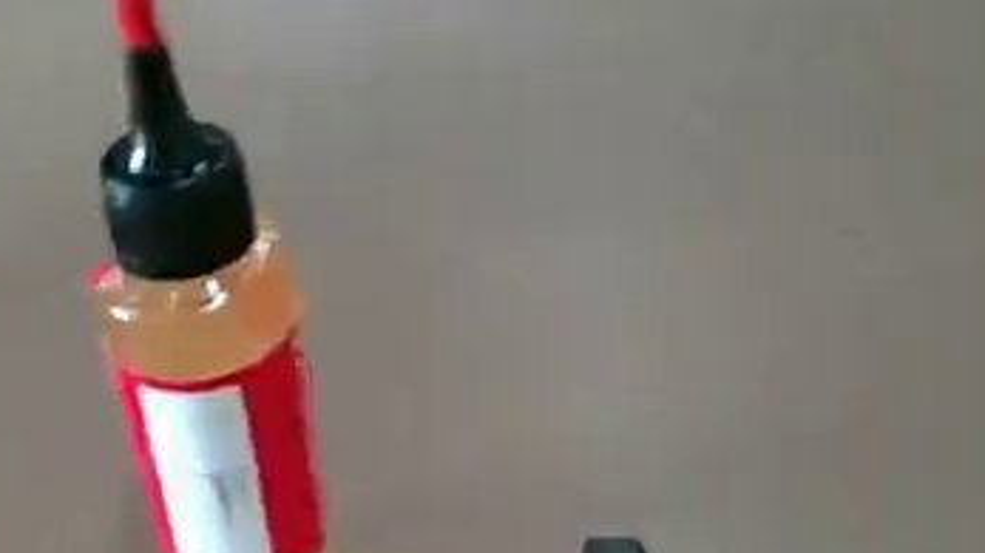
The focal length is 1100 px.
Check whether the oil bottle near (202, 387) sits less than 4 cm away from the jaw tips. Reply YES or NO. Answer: YES.
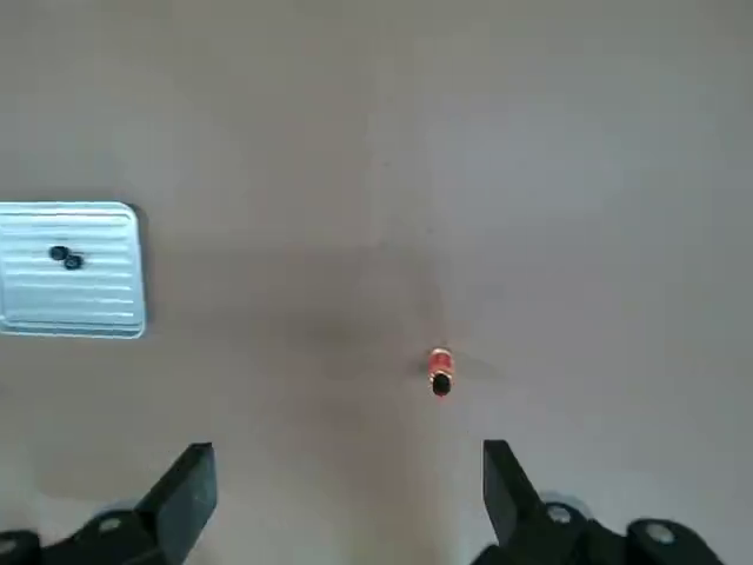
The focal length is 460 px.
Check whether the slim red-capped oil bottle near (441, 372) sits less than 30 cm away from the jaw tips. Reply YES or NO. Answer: NO.
